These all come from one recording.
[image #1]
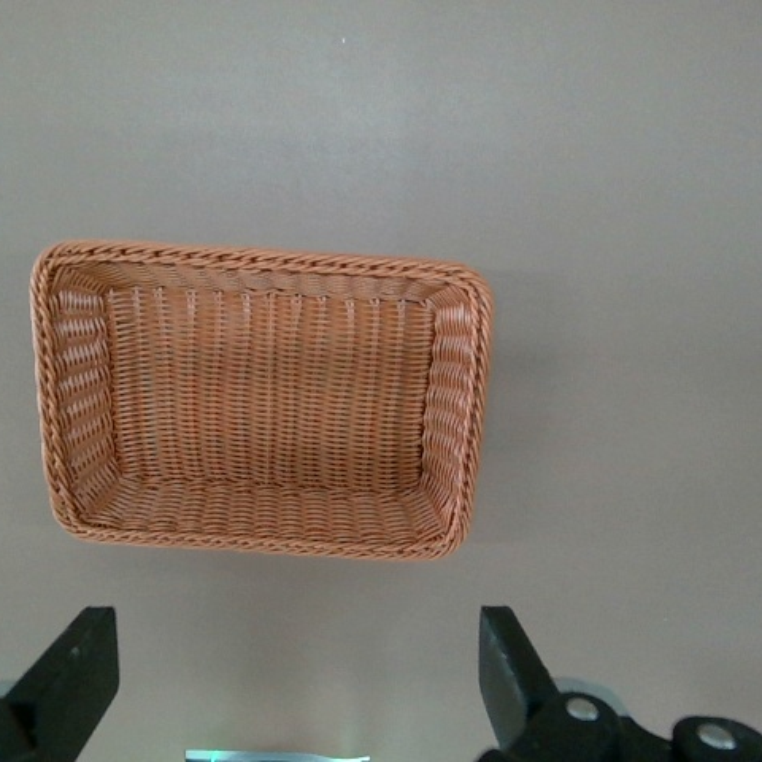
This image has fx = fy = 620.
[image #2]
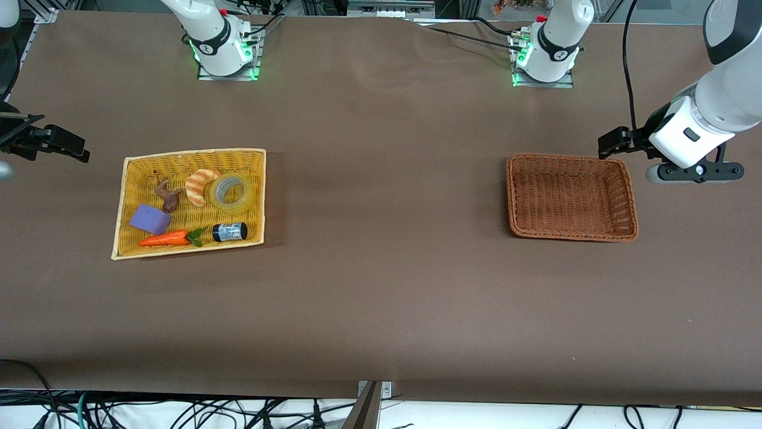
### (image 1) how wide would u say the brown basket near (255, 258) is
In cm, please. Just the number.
23.8

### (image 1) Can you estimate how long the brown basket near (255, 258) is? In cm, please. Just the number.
34.1

